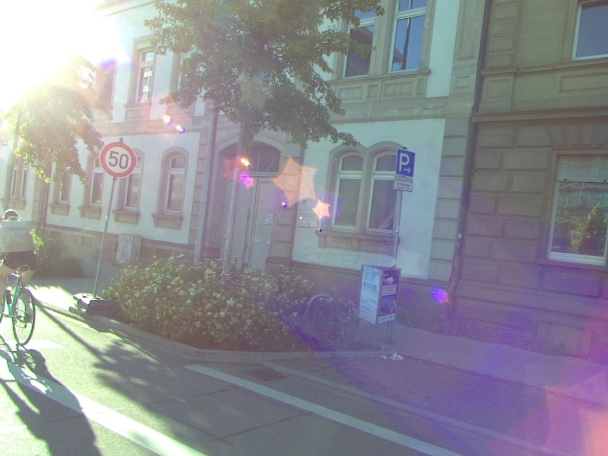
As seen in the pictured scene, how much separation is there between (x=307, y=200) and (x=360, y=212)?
1753 mm

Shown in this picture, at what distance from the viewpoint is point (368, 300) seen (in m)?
8.18

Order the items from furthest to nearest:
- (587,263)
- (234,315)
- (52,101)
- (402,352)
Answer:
(52,101)
(587,263)
(402,352)
(234,315)

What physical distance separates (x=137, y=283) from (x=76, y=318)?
125 centimetres

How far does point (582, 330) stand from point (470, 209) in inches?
122

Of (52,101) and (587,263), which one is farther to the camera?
(52,101)

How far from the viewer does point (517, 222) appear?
9249 millimetres

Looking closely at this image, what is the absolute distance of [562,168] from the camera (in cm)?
906

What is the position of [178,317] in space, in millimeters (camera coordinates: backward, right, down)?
(-7303, -1785, 1239)

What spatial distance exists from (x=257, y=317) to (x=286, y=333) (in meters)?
0.47

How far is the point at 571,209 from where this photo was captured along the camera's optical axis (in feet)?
29.2

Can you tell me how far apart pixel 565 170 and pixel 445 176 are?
236 centimetres

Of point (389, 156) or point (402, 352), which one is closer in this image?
point (402, 352)

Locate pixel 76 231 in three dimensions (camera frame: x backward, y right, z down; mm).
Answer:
(-20271, -8680, 152)

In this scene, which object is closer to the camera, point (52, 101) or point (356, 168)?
point (356, 168)

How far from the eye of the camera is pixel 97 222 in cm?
1937

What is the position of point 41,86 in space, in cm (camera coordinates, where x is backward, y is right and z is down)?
(-1392, -673, -347)

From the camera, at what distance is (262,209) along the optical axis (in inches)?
575

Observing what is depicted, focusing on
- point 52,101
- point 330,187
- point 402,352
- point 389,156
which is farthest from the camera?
point 52,101

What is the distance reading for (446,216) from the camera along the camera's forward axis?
1026cm

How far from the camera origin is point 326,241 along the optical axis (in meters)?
12.4

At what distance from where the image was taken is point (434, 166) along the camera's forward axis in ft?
35.2

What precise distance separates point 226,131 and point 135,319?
857 cm
